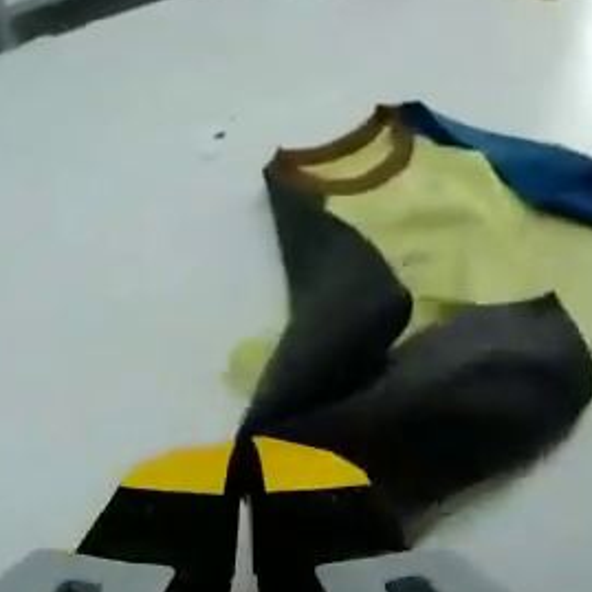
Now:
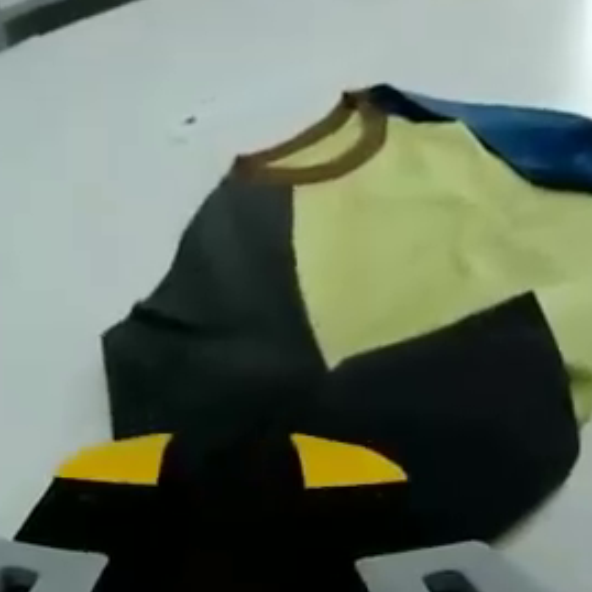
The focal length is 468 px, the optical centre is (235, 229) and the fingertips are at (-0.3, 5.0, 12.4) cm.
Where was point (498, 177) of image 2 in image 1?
[512, 204]
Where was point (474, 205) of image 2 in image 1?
[491, 230]
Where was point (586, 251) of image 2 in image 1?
[588, 279]
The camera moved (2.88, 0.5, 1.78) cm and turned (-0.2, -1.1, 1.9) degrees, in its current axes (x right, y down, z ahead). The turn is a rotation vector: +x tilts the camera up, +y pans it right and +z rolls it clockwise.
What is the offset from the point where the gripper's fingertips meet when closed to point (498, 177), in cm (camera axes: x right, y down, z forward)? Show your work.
Same point in image 1: (512, 204)
Lens distortion: too large to triangulate
Depth ≈ 28.3 cm
Right of the camera ≈ 18.0 cm
Down from the camera ≈ -3.6 cm
Offset = (right, down, depth) − fingertips = (18.0, -3.6, 28.3) − (-0.3, 5.0, 12.4) = (18.3, -8.6, 15.9) cm
Would the fingertips close on that exact spot? no
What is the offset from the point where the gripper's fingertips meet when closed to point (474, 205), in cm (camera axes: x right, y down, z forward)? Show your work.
Same point in image 1: (491, 230)
Lens distortion: too large to triangulate
Depth ≈ 26.4 cm
Right of the camera ≈ 14.8 cm
Down from the camera ≈ -1.5 cm
Offset = (right, down, depth) − fingertips = (14.8, -1.5, 26.4) − (-0.3, 5.0, 12.4) = (15.1, -6.5, 14.0) cm
Would the fingertips close on that exact spot? no
